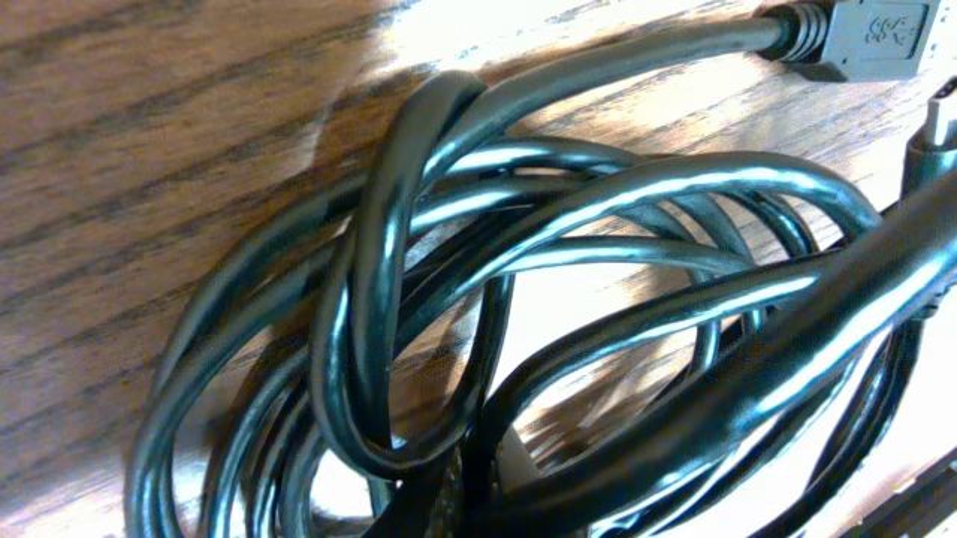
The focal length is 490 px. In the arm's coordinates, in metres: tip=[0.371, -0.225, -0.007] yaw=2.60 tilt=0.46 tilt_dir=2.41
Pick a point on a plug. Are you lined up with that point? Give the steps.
Plug: pixel (856, 39)
Spot straight below the gripper: (467, 428)
Offset right in the picture ≈ 0.068 m
Offset up in the picture ≈ 0.070 m
Picture right, in the arm's axes = (cos(yaw), sin(yaw)) = (cos(2.60), sin(2.60)) = (-0.857, 0.516)
Picture up, in the arm's axes = (-sin(yaw), cos(yaw)) = (-0.516, -0.857)
Move = offset right × picture right + offset up × picture up = 0.068 × (-0.857, 0.516) + 0.070 × (-0.516, -0.857) = (-0.094, -0.025) m
Target = tip + move = (0.371, -0.225) + (-0.094, -0.025) = (0.277, -0.250) m
Length of the move = √((-0.094)² + (-0.025)²) = 0.097 m
Lined up (within 0.02 m)? 0.097 ≥ 0.02, so no
